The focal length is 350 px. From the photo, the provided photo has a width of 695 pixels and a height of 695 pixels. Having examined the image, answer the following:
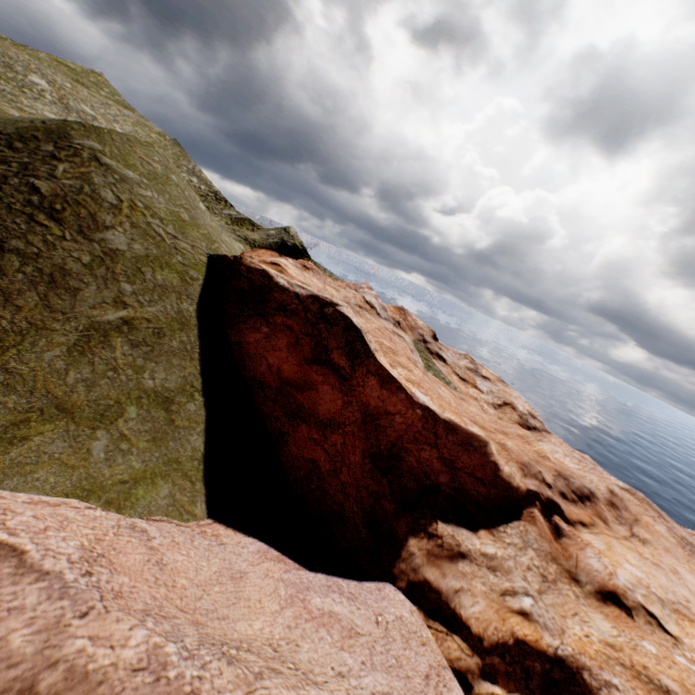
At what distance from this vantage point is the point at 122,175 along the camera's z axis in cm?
2002

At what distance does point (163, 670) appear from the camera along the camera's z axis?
8.09m

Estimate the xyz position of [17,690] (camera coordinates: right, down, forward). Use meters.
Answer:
(-6.70, 6.97, 7.07)

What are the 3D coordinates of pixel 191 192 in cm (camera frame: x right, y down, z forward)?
(-1133, -1125, 2527)

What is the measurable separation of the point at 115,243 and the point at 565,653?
28473 millimetres

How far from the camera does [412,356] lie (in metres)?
30.0

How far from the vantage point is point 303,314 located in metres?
20.9

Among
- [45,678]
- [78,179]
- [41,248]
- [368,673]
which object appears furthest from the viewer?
[78,179]

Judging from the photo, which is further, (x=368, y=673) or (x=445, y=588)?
(x=445, y=588)

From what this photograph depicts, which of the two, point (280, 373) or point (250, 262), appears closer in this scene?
point (280, 373)

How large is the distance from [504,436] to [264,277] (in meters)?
21.9

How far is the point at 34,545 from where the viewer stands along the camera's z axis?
940 centimetres

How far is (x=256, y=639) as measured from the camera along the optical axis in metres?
10.8

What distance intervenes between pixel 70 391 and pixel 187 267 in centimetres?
960

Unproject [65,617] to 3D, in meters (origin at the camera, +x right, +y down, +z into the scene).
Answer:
(-6.70, 6.41, 8.26)

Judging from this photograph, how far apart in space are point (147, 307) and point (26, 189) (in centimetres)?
760

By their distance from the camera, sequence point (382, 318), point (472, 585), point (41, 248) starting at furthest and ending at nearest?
1. point (382, 318)
2. point (472, 585)
3. point (41, 248)

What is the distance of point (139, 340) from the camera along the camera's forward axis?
16.7m

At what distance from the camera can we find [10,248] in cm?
1483

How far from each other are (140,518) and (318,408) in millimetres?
9522

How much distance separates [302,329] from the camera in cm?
2086

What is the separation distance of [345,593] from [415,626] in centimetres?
340
